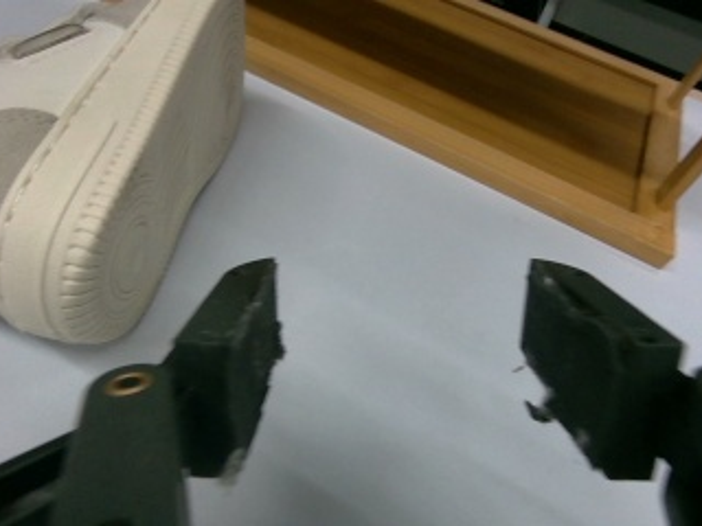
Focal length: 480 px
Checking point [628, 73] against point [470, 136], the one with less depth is point [470, 136].
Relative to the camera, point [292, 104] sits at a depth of 10.1 inches.
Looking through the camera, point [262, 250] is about 7.3 inches away.
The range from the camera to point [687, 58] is 58.5 inches.
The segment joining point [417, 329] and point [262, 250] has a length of 2.6 inches.
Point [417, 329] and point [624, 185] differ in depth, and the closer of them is point [417, 329].
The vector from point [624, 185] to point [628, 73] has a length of 6.3 inches.
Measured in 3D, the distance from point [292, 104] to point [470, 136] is 3.9 inches.
